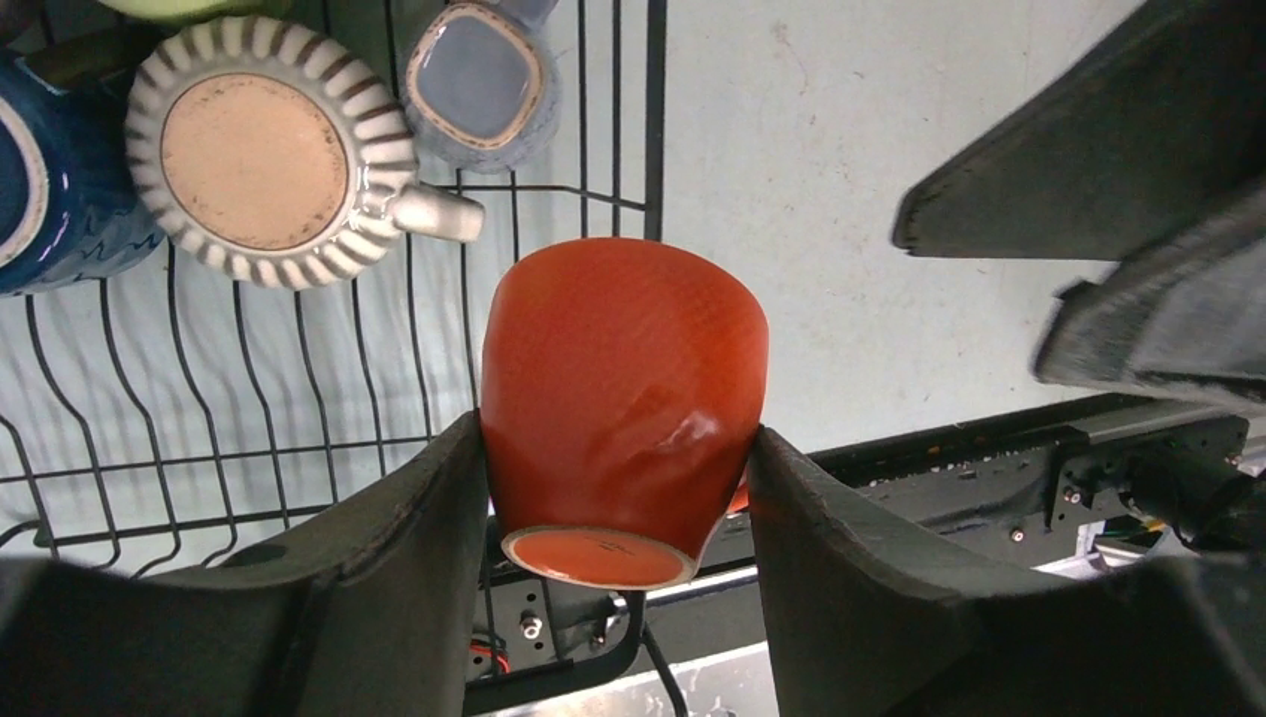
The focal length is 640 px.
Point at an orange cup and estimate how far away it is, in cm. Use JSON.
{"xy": [620, 389], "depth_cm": 11.3}
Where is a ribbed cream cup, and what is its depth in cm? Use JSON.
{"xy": [262, 150], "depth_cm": 22.1}
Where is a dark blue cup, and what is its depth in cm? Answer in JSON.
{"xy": [45, 179], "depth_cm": 20.0}
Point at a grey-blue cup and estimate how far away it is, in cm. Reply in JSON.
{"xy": [478, 75], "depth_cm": 21.9}
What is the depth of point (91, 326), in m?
0.31
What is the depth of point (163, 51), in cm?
21.6
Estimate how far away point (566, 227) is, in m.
0.36
